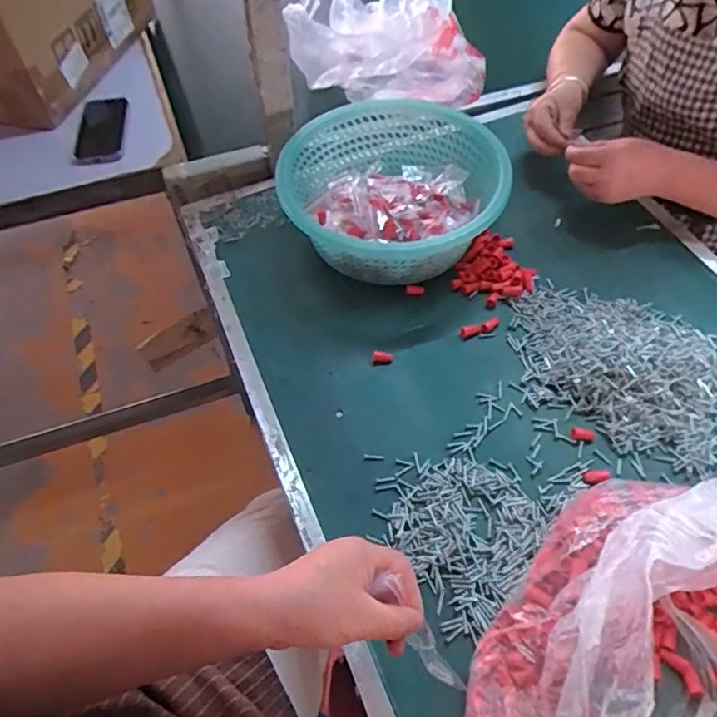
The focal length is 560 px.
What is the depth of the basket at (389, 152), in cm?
73.5
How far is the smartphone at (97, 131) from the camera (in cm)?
86.6
